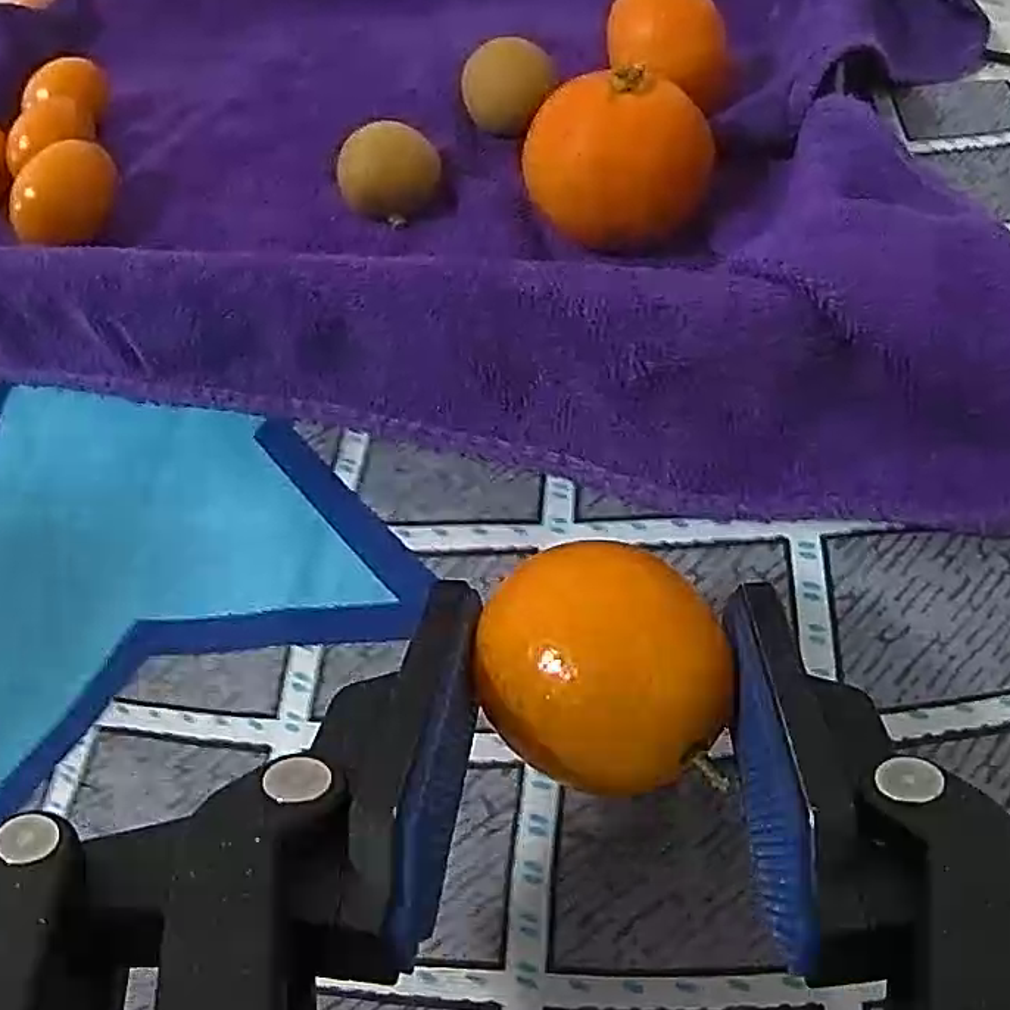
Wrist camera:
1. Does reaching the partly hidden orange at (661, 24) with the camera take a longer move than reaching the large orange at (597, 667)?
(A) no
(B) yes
(B)
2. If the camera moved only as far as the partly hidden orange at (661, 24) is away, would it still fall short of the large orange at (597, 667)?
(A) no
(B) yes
(A)
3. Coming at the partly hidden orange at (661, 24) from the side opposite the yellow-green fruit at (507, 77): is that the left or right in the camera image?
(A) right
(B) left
(A)
